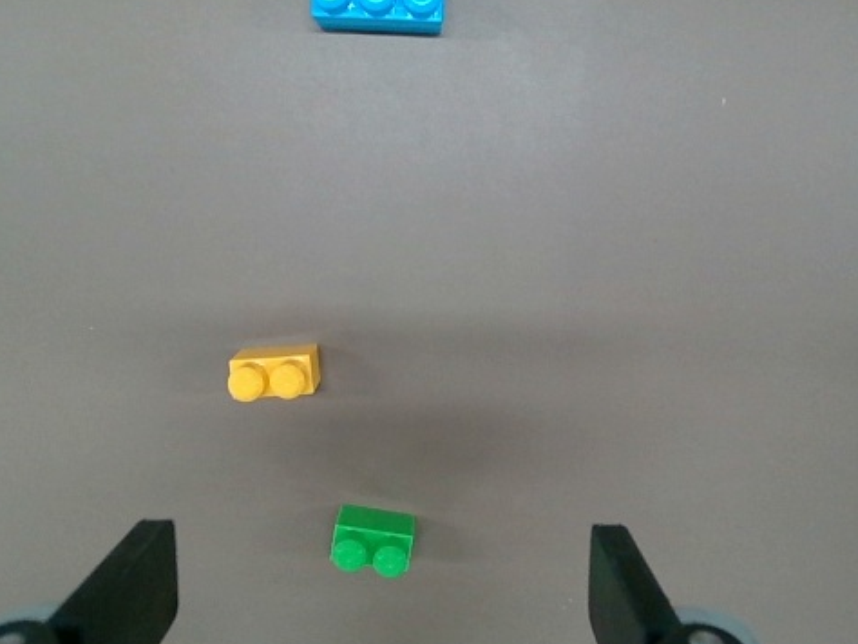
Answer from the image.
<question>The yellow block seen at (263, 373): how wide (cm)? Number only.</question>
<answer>3.8</answer>
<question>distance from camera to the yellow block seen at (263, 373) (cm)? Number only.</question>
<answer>52.8</answer>
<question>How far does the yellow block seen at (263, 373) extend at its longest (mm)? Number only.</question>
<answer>67</answer>
